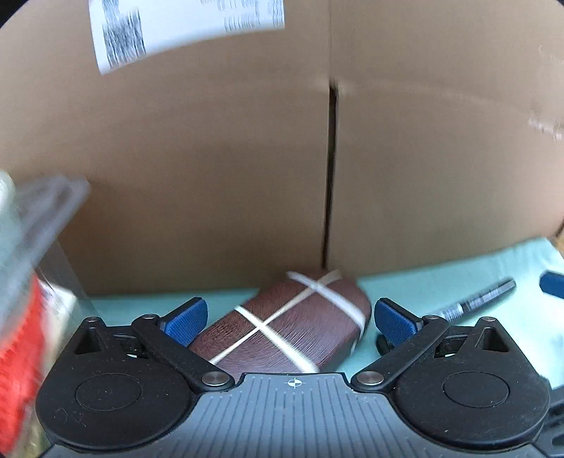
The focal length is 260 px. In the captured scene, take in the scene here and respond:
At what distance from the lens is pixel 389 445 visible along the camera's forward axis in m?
0.039

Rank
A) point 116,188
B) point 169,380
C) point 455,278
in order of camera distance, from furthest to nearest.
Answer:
point 455,278, point 116,188, point 169,380

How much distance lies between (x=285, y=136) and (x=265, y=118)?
1.4 cm

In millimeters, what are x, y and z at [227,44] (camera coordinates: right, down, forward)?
(-29, -82, 87)

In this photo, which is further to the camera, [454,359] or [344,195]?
[344,195]

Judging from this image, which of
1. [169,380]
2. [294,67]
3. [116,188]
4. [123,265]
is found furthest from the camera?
[123,265]

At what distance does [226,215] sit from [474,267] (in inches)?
8.61

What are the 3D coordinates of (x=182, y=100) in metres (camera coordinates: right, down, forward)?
(-0.052, -0.063, 0.101)

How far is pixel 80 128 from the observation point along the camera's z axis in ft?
0.313

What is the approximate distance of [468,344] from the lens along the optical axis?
2.71 inches

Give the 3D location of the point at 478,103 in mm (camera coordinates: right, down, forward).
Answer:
(109, -80, 114)

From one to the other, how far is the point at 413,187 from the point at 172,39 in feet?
0.511

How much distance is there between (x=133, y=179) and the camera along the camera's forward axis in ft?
0.402

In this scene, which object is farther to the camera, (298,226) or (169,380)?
(298,226)

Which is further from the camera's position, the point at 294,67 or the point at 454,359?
the point at 294,67

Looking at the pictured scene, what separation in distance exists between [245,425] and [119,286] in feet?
0.620

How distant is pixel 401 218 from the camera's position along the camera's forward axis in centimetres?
16.9

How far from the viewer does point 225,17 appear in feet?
0.256

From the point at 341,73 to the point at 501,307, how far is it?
8.53 inches

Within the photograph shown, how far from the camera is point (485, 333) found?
0.077 meters

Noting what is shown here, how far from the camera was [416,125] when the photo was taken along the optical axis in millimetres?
124

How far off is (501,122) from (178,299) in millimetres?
266

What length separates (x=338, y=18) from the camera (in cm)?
8.4
